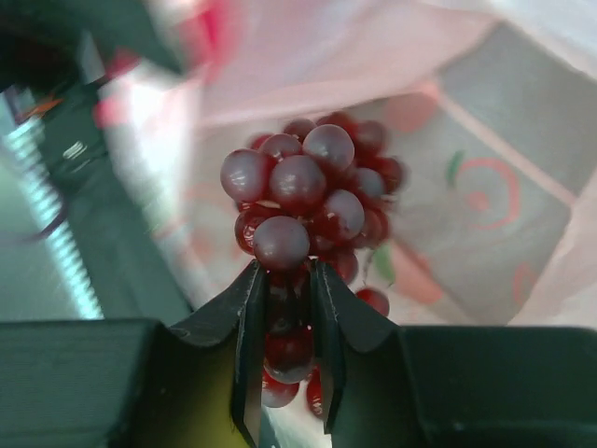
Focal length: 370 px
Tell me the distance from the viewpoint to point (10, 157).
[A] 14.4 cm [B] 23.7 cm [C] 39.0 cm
[C] 39.0 cm
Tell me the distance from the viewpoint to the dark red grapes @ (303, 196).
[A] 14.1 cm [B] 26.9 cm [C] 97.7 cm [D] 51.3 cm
[A] 14.1 cm
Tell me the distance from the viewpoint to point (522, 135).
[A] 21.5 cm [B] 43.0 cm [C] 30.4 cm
[C] 30.4 cm
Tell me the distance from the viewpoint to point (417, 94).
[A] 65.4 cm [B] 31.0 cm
[B] 31.0 cm
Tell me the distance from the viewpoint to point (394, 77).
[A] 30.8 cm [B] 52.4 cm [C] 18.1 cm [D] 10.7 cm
[A] 30.8 cm
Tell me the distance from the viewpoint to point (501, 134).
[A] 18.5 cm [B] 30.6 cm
[B] 30.6 cm
